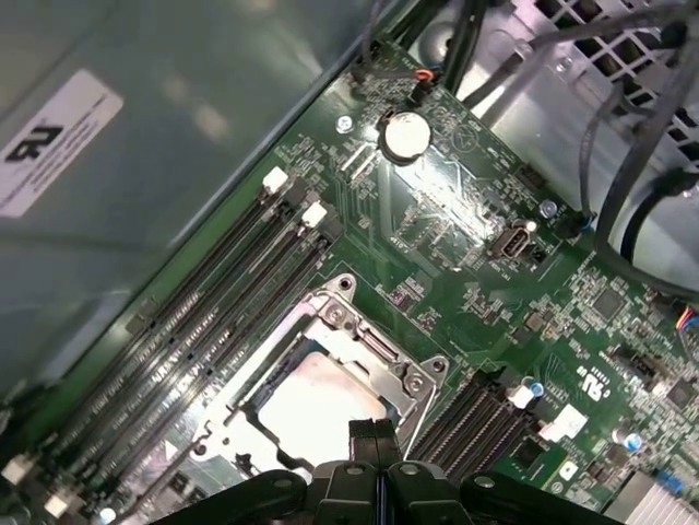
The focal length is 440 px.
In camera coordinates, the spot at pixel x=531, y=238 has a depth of 198 mm.
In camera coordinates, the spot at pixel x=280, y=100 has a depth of 159 mm.
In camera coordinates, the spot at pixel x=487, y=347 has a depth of 197 mm.
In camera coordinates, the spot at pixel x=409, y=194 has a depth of 193 mm.
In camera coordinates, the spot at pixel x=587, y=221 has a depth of 193 mm.
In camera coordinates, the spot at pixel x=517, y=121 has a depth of 212 mm.
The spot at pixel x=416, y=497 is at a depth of 94 mm.
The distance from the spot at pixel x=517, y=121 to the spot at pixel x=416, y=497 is 183 mm.
